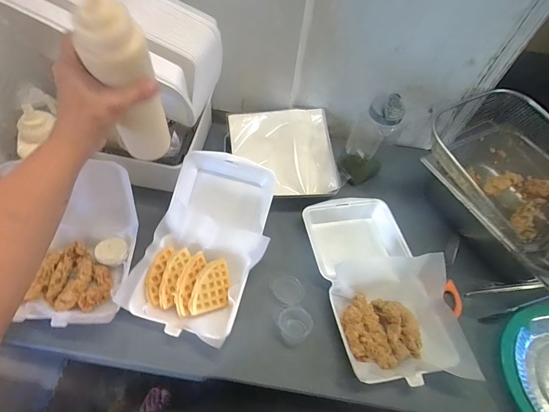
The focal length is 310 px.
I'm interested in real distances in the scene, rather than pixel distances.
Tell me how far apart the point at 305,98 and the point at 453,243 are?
459mm

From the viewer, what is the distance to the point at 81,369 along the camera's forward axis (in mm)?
999

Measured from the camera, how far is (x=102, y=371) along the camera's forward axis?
103.3 cm

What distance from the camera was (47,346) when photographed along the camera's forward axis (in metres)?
0.486

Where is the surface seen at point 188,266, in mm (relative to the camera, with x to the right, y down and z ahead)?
(-155, 107, 554)

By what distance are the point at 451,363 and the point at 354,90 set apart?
1.868ft

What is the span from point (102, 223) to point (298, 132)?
0.472 meters

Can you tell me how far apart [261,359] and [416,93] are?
0.633 m

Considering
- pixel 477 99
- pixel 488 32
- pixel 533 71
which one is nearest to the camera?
pixel 488 32

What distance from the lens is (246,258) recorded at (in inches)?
23.20

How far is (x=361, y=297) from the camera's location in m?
0.579

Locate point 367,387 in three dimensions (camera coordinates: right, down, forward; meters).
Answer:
(0.145, 0.288, 0.510)

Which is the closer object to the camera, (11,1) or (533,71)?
(11,1)

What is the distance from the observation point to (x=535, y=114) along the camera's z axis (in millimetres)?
710

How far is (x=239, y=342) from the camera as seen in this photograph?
53.8 centimetres

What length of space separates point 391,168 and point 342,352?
1.673 ft

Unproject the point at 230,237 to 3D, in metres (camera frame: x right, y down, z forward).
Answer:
(-0.086, 0.060, 0.593)

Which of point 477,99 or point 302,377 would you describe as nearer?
point 302,377

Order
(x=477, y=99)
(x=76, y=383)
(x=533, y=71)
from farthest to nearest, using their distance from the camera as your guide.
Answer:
1. (x=533, y=71)
2. (x=76, y=383)
3. (x=477, y=99)

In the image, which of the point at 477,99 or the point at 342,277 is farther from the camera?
the point at 477,99

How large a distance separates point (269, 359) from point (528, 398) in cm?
41.2

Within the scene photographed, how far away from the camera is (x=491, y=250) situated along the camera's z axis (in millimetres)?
645

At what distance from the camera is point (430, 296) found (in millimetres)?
580
